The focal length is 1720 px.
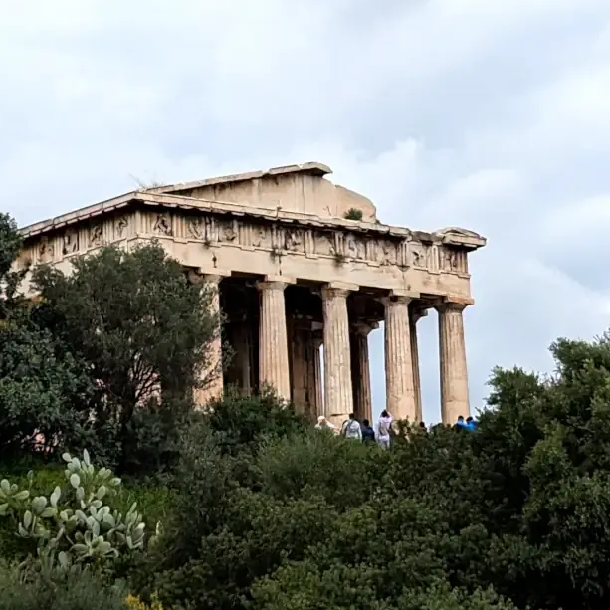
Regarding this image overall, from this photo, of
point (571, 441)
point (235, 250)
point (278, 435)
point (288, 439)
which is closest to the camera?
point (571, 441)

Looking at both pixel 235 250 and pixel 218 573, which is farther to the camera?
pixel 235 250

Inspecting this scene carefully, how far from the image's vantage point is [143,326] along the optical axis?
114 ft

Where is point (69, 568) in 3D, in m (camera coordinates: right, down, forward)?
(-3.02, 3.37, 22.34)

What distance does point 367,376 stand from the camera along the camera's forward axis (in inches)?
2118

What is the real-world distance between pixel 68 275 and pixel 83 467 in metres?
15.4

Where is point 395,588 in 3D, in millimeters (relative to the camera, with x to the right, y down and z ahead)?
(1185, 3696, 22633)

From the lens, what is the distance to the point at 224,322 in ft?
158

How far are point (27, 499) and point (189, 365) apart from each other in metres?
8.82

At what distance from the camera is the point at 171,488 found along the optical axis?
101 ft

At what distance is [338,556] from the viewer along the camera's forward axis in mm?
22978

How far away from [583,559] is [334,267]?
2632 cm

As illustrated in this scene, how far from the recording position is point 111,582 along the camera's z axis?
970 inches

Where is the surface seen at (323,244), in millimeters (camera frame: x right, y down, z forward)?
(529, -1697, 48042)

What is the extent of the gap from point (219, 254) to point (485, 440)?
22.0m

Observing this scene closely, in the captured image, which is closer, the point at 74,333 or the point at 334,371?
the point at 74,333

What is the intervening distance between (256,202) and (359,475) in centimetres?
2256

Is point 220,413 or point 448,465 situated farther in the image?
point 220,413

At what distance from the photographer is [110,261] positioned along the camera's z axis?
3559 centimetres

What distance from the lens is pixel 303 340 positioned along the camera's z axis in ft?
176

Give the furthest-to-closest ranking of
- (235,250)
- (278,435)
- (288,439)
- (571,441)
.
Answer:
(235,250), (278,435), (288,439), (571,441)

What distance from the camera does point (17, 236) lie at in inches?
1375

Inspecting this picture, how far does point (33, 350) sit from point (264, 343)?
13.7 metres
